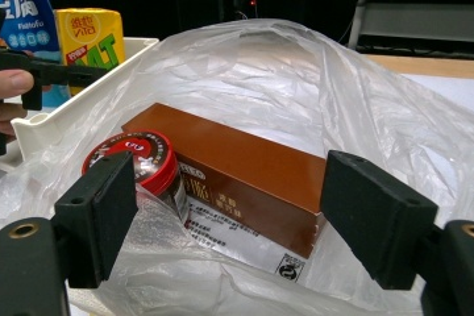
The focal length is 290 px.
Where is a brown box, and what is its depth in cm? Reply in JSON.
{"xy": [256, 178], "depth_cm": 19.3}
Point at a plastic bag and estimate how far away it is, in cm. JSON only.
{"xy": [256, 74], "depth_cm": 28.1}
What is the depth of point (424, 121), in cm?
17.2
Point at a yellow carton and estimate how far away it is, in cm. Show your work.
Pixel: (88, 26)
Edges: (59, 38), (123, 38)
Span in the image = 123 - 59 = 64 px
Actual span ~ 6.6 cm
Distance from the camera = focal length * actual span / span in the image = 290 * 6.6 / 64 = 29.9 cm
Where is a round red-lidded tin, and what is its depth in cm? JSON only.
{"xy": [146, 142], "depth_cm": 20.5}
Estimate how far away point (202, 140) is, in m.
0.230
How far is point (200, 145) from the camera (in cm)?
22.5
